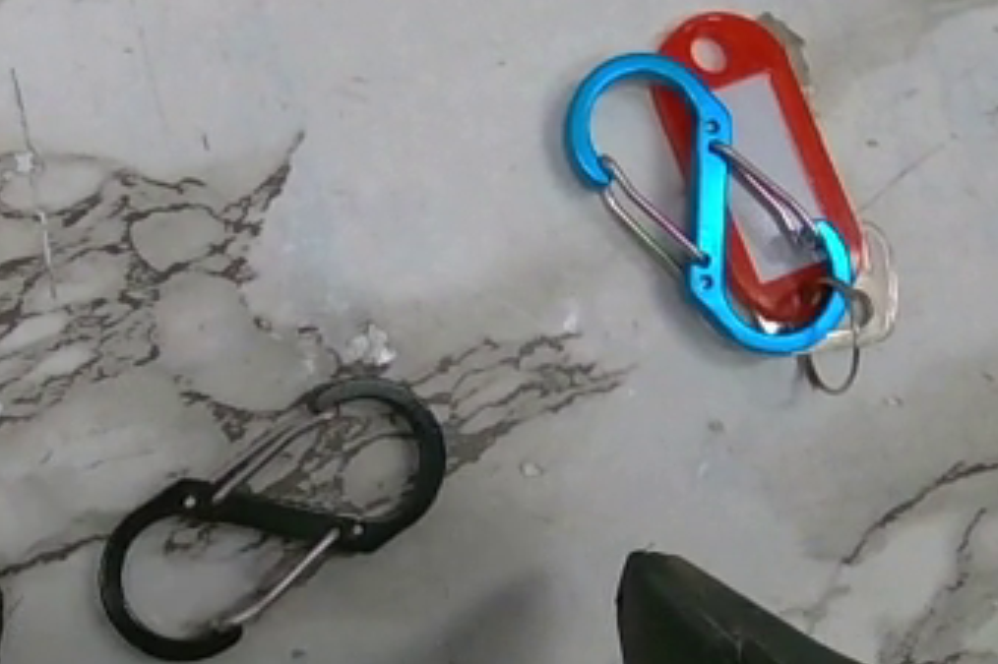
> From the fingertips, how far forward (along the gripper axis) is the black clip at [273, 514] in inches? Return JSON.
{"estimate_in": 0.5}
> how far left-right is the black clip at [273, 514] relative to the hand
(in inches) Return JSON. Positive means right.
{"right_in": -0.2}
